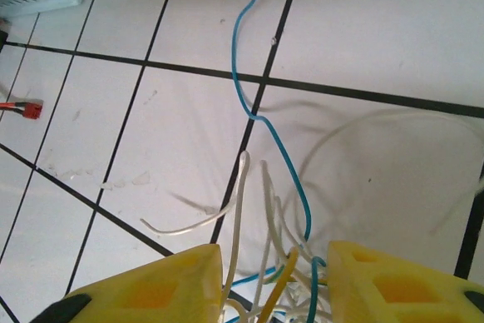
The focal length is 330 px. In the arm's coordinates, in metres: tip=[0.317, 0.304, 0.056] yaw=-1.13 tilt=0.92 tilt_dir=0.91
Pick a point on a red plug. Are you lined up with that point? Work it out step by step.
Red plug: pixel (32, 110)
Where the gripper would land if lowered straight down: (319, 257)
Error right in the image ~ -0.254 m
Error up in the image ~ 0.118 m
Image right, in the arm's axes = (cos(yaw), sin(yaw)) = (cos(-1.13), sin(-1.13)) = (0.427, -0.904)
Image up, in the arm's axes = (-sin(yaw), cos(yaw)) = (0.904, 0.427)
Move = error right * image right + error up * image up = -0.254 * (0.427, -0.904) + 0.118 * (0.904, 0.427) = (-0.002, 0.280) m
New position = tip + move = (0.317, 0.304) + (-0.002, 0.280) = (0.315, 0.584) m
Distance to move = sqrt((-0.002)**2 + 0.280**2) = 0.280 m
Lined up (within 0.02 m)? 0.280 >= 0.02, so no
